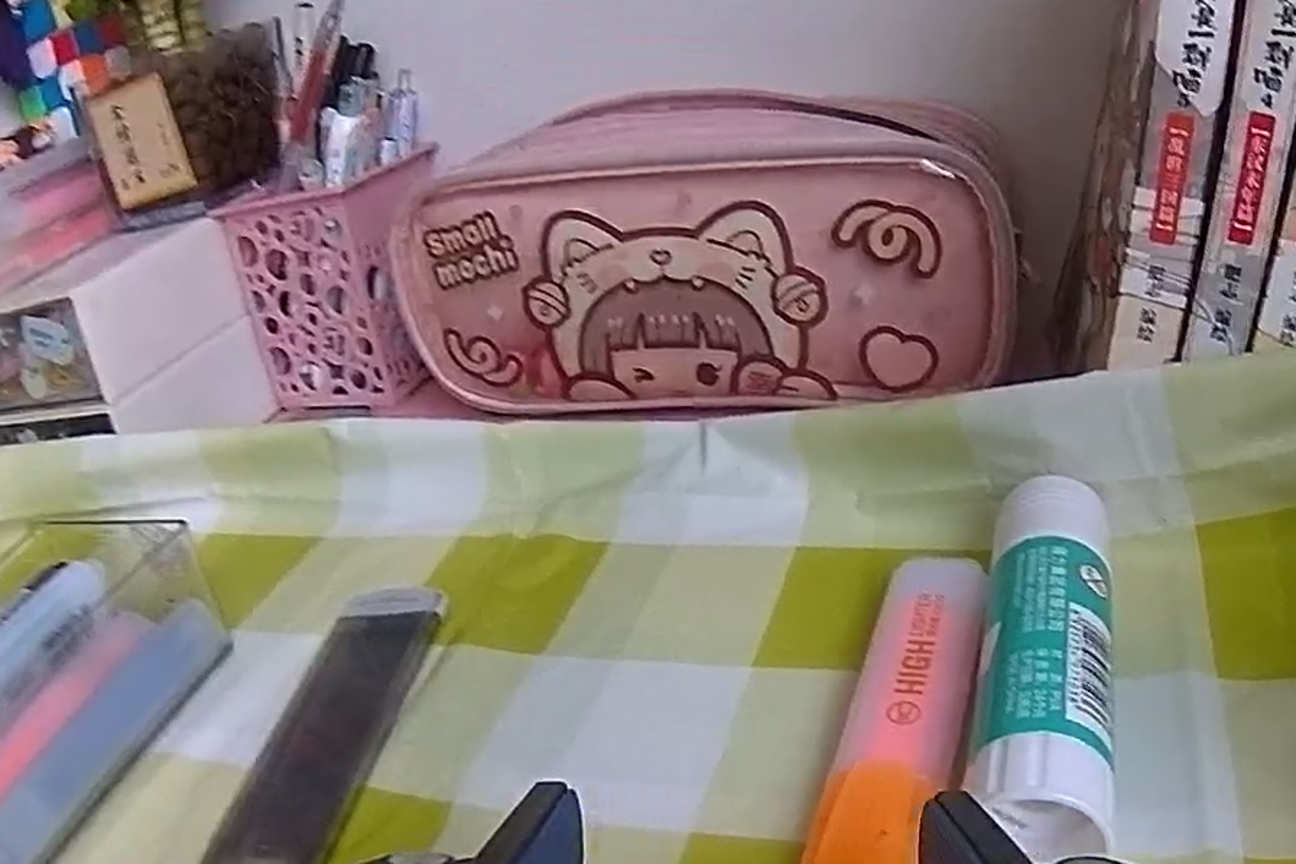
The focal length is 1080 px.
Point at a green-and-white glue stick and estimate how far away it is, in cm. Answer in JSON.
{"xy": [1046, 665], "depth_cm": 20.6}
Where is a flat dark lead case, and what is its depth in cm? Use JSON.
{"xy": [335, 730], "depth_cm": 25.6}
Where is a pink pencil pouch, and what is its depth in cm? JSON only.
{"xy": [697, 282], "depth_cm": 35.5}
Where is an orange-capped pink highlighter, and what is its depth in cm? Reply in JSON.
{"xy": [892, 752], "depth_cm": 21.3}
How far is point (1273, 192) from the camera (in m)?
0.218
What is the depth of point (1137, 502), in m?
0.268
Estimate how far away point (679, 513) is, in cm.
32.8
